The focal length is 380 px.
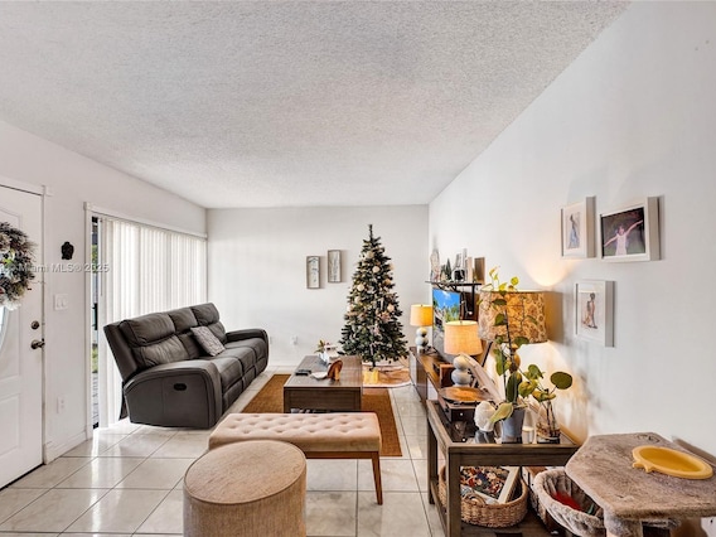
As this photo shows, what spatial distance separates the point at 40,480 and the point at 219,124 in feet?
9.49

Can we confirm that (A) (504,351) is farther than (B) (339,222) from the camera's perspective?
No

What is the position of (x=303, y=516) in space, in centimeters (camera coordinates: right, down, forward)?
(-28, 125, 190)

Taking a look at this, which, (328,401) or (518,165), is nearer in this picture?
(518,165)

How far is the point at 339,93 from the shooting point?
7.49 ft

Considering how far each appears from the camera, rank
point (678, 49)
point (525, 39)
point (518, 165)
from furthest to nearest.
point (518, 165) → point (525, 39) → point (678, 49)

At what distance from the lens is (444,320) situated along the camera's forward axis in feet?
13.7

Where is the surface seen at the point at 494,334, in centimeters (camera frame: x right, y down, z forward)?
(74, 36, 206)

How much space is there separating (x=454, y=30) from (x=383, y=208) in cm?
452

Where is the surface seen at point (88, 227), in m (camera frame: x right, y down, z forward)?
(-2.48, -0.38, 3.42)

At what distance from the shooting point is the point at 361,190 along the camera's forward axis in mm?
5053

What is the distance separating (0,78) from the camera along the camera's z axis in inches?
80.8

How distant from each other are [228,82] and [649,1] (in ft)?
6.42

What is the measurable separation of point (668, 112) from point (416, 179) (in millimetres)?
3168

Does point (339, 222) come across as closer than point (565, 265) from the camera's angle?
No

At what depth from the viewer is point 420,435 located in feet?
11.3

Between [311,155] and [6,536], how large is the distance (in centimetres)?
331

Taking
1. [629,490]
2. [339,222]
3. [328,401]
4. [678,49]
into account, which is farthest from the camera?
[339,222]

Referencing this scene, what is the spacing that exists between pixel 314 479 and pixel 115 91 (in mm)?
2864

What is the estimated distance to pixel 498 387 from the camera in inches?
116

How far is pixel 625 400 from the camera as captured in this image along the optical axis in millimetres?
1589

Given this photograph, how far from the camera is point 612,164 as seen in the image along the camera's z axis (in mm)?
1676

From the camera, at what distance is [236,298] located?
6.27 meters
